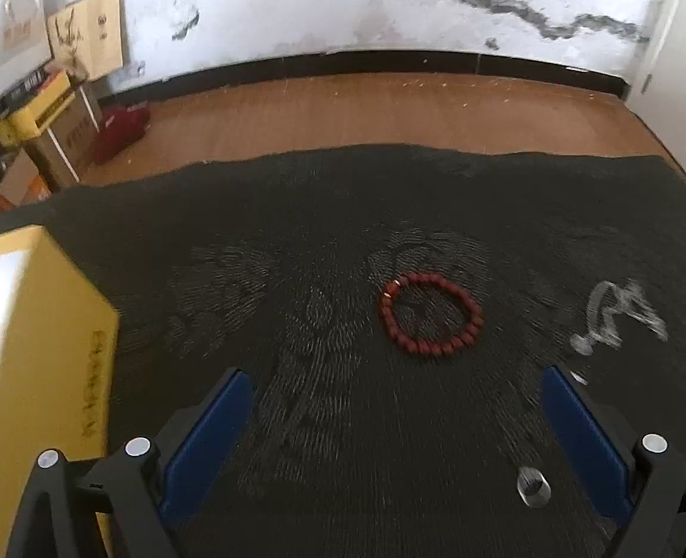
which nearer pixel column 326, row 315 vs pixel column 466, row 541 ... Pixel column 466, row 541.
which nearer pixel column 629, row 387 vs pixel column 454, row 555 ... Pixel column 454, row 555.
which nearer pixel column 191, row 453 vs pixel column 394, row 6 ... Pixel column 191, row 453.
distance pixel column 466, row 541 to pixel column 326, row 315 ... 7in.
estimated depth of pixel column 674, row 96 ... 36in.
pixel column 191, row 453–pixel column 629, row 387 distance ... 11in.
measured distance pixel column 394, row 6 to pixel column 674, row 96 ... 49in.
